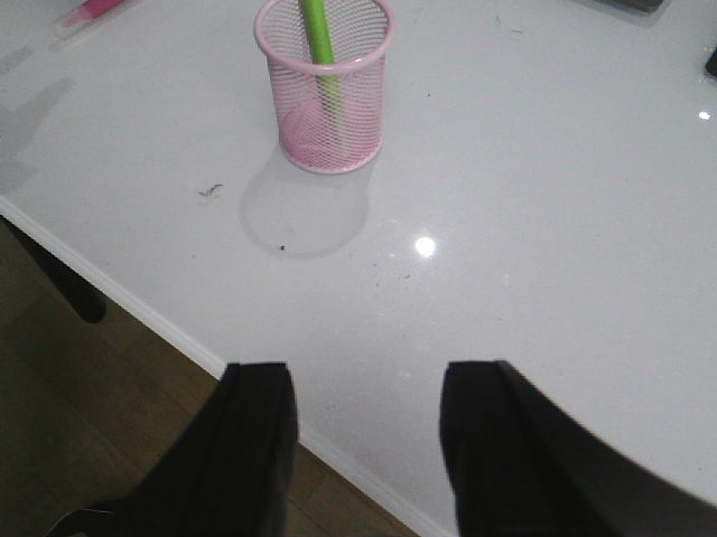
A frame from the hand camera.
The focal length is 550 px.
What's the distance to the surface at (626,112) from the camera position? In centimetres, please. 44.8 cm
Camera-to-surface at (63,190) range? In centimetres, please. 40.8 cm
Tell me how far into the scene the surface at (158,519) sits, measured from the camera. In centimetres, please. 7.3 cm
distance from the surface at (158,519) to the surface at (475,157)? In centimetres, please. 38.6 cm
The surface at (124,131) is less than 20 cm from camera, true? No
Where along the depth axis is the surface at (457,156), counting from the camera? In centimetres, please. 42.4 cm
